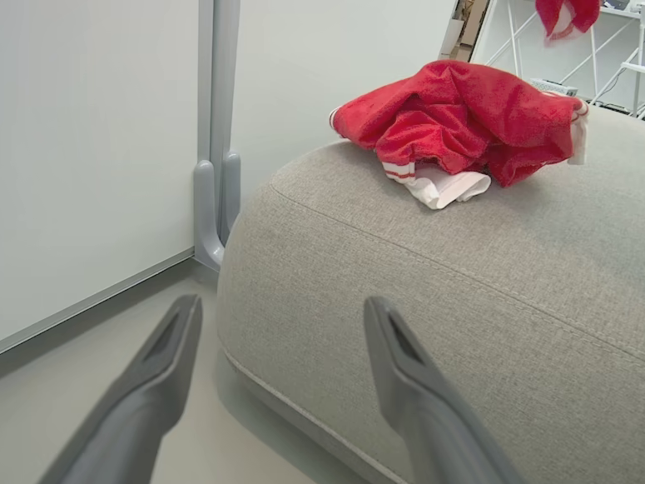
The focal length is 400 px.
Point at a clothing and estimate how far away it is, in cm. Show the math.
Position in the image: (460, 119)
Endpoints: (330, 117), (584, 127)
Apparent size = sqrt((584 - 330)**2 + (127 - 117)**2) = 254 px
True size ~ 23.1 cm
Distance = focal length * true size / apparent size = 400 * 23.1 / 254 = 36.4 cm
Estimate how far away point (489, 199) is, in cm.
36.4
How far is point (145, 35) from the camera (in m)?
0.501
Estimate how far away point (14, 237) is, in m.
0.479
